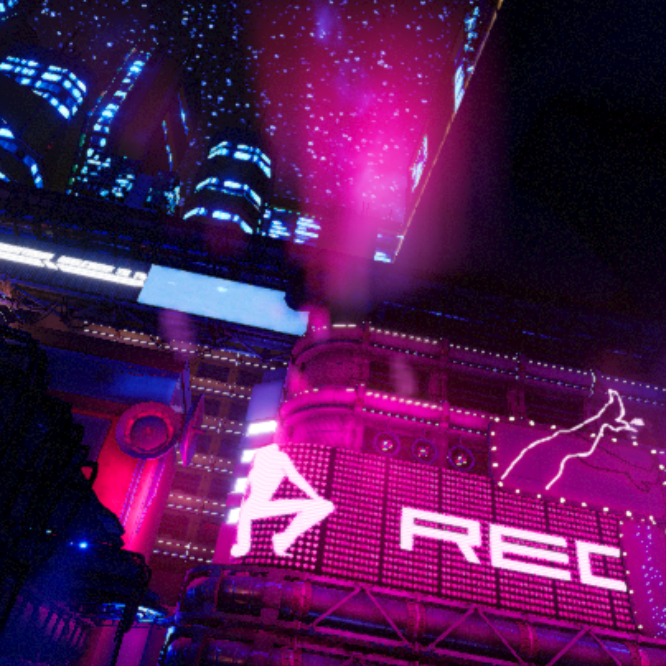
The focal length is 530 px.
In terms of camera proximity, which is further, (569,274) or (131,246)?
(569,274)

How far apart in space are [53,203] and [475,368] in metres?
33.8

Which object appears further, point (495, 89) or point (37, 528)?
point (495, 89)

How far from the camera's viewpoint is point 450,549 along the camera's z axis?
25479 millimetres

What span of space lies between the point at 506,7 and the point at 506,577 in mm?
53829

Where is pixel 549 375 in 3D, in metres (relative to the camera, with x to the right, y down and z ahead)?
(13.66, 2.77, 34.13)

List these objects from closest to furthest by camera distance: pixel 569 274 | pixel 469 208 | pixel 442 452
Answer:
pixel 442 452 < pixel 469 208 < pixel 569 274

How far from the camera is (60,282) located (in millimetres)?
38772

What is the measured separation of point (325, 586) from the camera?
975 inches

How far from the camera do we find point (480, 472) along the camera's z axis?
30384mm

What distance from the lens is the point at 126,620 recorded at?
1322cm

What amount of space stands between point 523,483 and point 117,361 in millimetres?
28596

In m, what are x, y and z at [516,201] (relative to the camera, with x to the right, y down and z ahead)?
(20.87, -14.81, 62.42)

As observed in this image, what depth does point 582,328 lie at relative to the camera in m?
46.2

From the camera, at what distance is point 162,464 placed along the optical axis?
114 ft

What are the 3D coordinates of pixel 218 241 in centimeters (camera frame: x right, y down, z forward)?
(-906, -705, 4126)

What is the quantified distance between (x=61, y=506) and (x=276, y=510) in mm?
16268

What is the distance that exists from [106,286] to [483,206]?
43743mm

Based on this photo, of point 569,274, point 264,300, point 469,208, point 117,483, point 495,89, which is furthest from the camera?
point 569,274

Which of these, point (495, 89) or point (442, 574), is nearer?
point (442, 574)

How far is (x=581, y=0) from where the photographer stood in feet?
152

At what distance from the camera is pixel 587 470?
96.7 feet

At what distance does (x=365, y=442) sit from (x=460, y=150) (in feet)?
143
